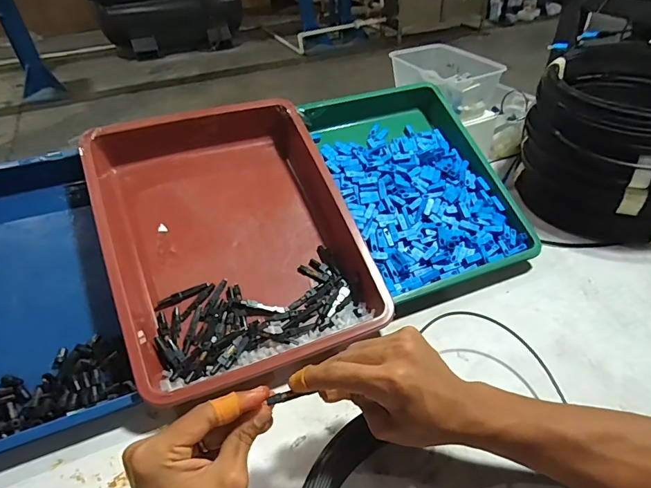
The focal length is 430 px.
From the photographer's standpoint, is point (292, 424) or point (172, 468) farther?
point (292, 424)

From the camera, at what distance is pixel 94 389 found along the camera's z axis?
0.422 metres

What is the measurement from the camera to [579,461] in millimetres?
270

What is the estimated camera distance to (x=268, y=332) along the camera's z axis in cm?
46.3

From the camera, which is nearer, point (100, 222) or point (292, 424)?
point (292, 424)

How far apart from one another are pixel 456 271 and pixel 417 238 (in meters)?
0.066

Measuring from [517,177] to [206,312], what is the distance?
506 mm

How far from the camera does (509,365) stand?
17.11 inches

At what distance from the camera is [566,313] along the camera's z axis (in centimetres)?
48.3

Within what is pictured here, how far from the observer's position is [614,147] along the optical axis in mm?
511

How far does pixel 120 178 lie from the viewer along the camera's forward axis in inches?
22.10

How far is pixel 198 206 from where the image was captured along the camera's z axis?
1.817 ft

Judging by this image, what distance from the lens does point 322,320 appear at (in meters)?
0.476

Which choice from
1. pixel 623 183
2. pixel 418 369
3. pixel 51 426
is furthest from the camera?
pixel 623 183

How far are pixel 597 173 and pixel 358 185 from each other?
297 mm

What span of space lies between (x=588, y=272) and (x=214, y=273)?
46.3 centimetres

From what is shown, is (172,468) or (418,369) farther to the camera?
(418,369)

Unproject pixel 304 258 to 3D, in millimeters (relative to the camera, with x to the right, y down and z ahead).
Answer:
(-25, 21, 531)

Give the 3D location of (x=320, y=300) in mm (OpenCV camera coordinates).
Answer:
(-5, 67, 496)

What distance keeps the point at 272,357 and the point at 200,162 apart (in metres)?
0.297

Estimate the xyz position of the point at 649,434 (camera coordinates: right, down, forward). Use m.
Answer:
(0.219, 0.129, 0.268)

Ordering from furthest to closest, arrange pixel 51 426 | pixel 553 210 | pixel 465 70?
1. pixel 465 70
2. pixel 553 210
3. pixel 51 426

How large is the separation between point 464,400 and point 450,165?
1.280 ft
